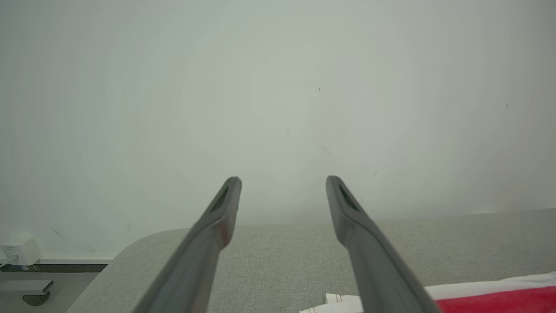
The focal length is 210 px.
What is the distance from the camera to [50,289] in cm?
64.1

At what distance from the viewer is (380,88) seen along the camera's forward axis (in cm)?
55.8

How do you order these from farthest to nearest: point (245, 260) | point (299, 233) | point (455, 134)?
point (455, 134)
point (299, 233)
point (245, 260)

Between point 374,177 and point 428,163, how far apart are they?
16.7 cm

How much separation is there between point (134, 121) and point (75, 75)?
182mm

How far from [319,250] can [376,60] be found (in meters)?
0.476

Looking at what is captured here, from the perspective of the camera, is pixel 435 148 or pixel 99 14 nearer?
pixel 99 14

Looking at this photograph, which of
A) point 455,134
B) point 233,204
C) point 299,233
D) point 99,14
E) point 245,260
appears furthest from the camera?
point 455,134

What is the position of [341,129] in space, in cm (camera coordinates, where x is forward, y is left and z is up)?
(58.7, -17.8, 6.1)

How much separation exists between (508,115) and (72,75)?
1.200 m

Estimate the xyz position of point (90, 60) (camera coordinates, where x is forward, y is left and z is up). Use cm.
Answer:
(51.9, 46.6, 22.9)

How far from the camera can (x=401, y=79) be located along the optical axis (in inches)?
21.80

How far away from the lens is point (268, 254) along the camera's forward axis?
0.322 meters

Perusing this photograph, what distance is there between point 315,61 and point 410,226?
1.370ft

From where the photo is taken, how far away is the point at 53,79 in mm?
527

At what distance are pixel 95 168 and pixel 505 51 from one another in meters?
1.177

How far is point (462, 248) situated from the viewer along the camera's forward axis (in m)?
0.313

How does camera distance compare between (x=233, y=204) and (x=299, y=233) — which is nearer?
(x=233, y=204)

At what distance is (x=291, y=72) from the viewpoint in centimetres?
54.2

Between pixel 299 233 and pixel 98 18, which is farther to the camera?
pixel 98 18

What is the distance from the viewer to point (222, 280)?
280mm

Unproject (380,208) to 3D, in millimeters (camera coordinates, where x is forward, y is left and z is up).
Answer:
(669, -326, -176)

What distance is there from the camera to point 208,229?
0.248 feet
